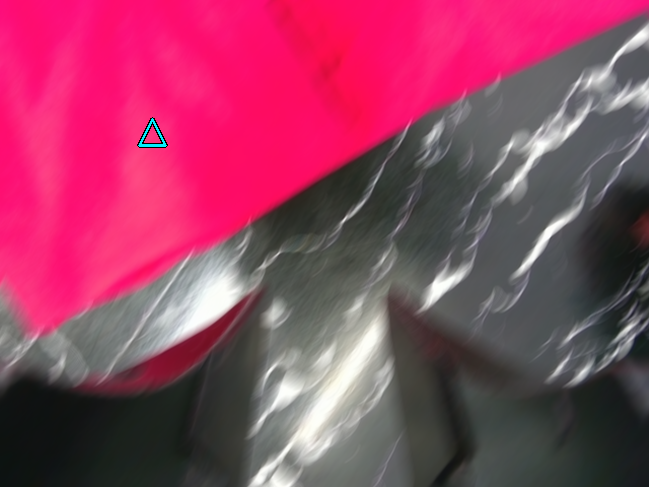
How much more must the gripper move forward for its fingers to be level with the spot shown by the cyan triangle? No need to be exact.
Approximately 7 cm.
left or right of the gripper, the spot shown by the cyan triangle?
Left.
